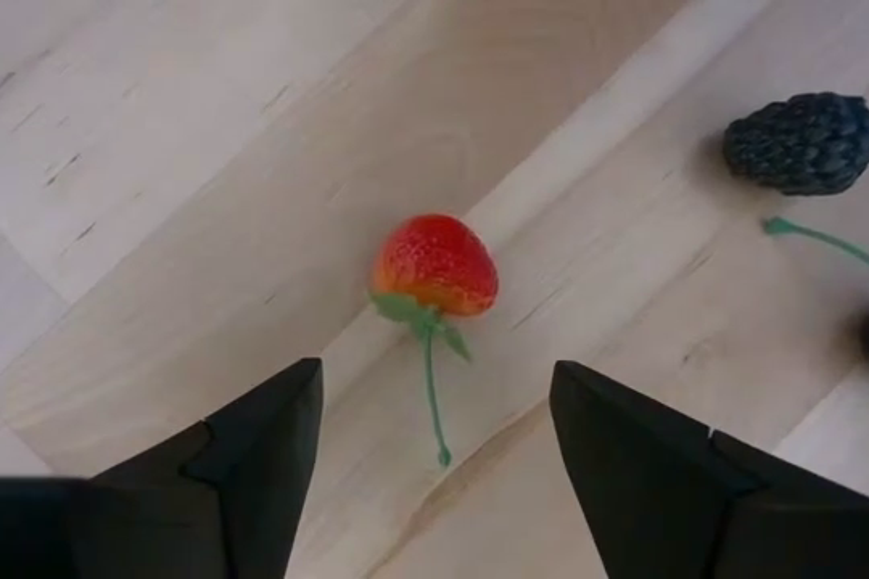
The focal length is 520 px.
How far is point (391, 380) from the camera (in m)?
0.122
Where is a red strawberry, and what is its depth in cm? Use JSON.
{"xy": [438, 264], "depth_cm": 10.5}
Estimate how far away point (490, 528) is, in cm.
12.3
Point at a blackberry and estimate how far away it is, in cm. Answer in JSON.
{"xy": [808, 143], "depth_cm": 11.2}
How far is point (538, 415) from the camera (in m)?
0.124
